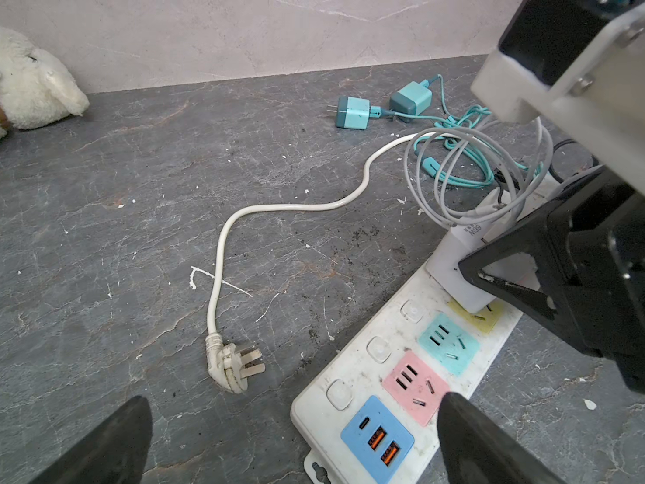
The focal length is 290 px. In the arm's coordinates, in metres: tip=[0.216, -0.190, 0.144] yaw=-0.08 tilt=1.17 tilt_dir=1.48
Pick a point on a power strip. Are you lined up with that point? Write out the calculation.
Power strip: pixel (357, 377)
Spot straight below the gripper: (289, 467)
Error right in the picture: about 0.046 m
Error up in the picture: about 0.044 m
Picture right, in the arm's axes = (cos(yaw), sin(yaw)) = (cos(-0.08), sin(-0.08)) = (0.997, -0.080)
Picture up, in the arm's axes = (-sin(yaw), cos(yaw)) = (0.080, 0.997)
Move = error right * picture right + error up * picture up = 0.046 * (0.997, -0.080) + 0.044 * (0.080, 0.997) = (0.049, 0.040) m
Goal = tip + move = (0.216, -0.190) + (0.049, 0.040) = (0.265, -0.150) m
Distance to move = sqrt(0.049^2 + 0.040^2) = 0.063 m
Lined up (within 0.02 m)? 0.063 >= 0.02, so no
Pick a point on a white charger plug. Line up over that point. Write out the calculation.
White charger plug: pixel (455, 259)
Spot straight below the gripper: (289, 467)
Error right in the picture: about 0.116 m
Error up in the picture: about 0.105 m
Picture right, in the arm's axes = (cos(yaw), sin(yaw)) = (cos(-0.08), sin(-0.08)) = (0.997, -0.080)
Picture up, in the arm's axes = (-sin(yaw), cos(yaw)) = (0.080, 0.997)
Move = error right * picture right + error up * picture up = 0.116 * (0.997, -0.080) + 0.105 * (0.080, 0.997) = (0.124, 0.095) m
Goal = tip + move = (0.216, -0.190) + (0.124, 0.095) = (0.340, -0.095) m
Distance to move = sqrt(0.124^2 + 0.095^2) = 0.156 m
Lined up before moving (within 0.02 m)? 0.156 >= 0.02, so no
